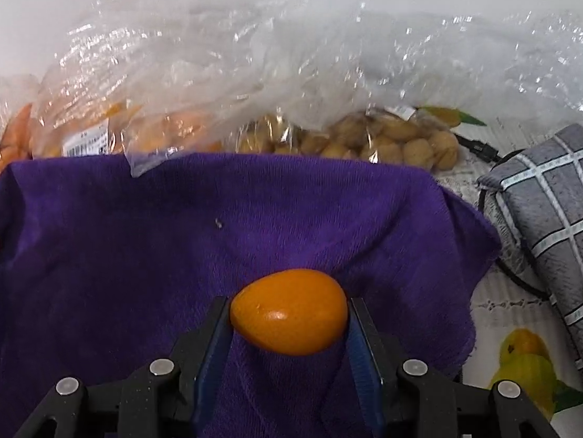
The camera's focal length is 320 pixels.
(1) What's the actual width across the oval orange-yellow fruit at (291, 311)?
Solution: 1.6 inches.
(2) How far do you reckon the grey checked cloth at (545, 192) is from the oval orange-yellow fruit at (291, 311)?
Solution: 6.4 inches.
(3) Now determine: the purple towel or the oval orange-yellow fruit at (291, 311), which is farther from the camera?
Solution: The purple towel.
(4) Work out how far the grey checked cloth is from the camera's viewpoint.
Solution: 5.7 inches.
